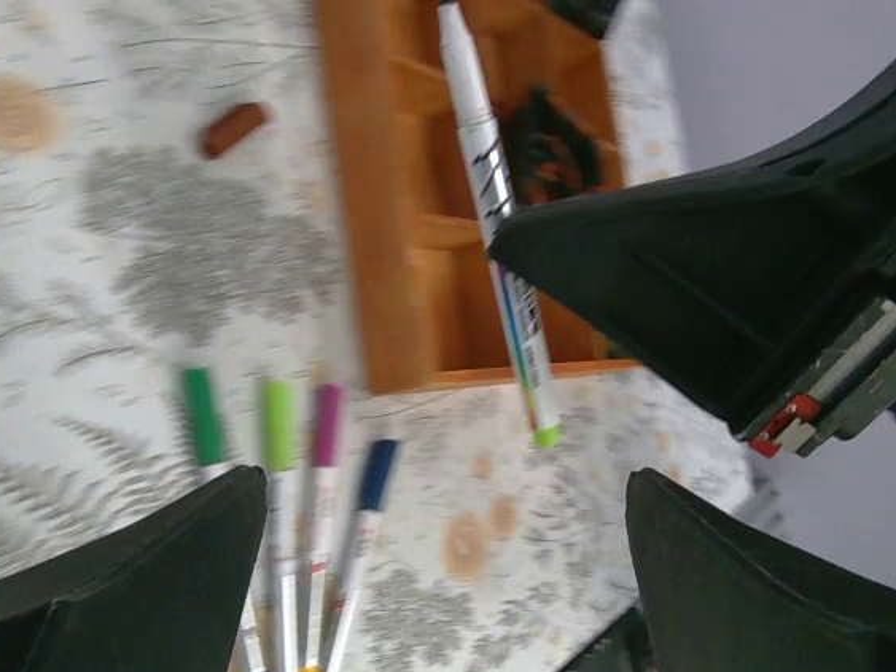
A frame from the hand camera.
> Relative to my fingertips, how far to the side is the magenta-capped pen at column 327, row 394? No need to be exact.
Left: 62 mm.
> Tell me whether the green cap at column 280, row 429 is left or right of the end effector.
Left.
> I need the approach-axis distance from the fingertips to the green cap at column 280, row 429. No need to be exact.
109 mm.
